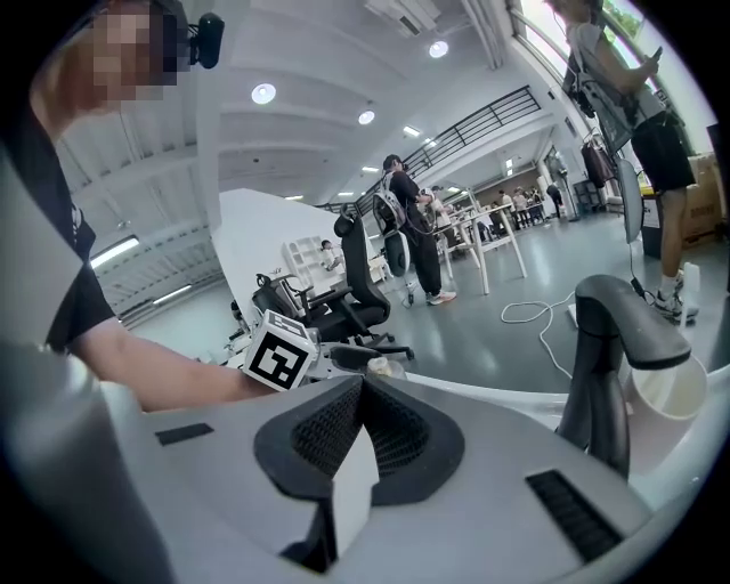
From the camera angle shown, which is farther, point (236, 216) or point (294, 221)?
point (294, 221)

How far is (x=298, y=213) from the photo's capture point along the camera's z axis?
13.447 feet

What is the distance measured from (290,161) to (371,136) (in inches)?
129.25

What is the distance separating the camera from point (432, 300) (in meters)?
1.902

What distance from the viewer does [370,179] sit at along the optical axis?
7.484m

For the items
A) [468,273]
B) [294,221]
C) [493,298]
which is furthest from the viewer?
[294,221]

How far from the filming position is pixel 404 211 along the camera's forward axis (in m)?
1.548

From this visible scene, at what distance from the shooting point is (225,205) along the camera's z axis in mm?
2766

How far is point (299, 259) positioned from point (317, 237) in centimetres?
86.5

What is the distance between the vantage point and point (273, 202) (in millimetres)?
3696

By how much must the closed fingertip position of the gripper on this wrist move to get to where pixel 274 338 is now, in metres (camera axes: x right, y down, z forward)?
(-0.089, -0.002, 0.061)

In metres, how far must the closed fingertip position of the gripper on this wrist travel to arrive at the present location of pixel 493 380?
0.918

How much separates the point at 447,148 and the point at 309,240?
16.967 feet

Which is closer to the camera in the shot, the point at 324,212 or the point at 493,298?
the point at 493,298

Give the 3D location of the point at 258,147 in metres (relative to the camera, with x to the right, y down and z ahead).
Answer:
(-3.429, -4.624, 4.090)

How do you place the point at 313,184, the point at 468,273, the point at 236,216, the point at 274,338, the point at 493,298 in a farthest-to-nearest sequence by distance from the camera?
the point at 313,184, the point at 236,216, the point at 468,273, the point at 493,298, the point at 274,338

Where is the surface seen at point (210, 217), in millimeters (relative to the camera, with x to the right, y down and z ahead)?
(-2292, -1087, 1942)

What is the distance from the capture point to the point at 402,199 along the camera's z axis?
153.8cm

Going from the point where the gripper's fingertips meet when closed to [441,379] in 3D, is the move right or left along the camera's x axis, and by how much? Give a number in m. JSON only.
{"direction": "right", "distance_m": 0.435}

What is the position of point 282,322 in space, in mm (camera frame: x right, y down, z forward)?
(-102, 40, 201)

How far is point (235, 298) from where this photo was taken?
2.376 metres

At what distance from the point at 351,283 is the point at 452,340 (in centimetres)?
83.7

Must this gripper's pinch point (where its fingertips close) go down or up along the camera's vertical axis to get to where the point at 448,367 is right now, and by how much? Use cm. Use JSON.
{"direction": "down", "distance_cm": 40.2}

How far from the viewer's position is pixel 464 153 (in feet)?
12.332

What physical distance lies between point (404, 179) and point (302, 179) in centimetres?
712.2

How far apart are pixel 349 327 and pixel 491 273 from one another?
6.781ft

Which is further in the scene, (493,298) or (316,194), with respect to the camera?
(316,194)
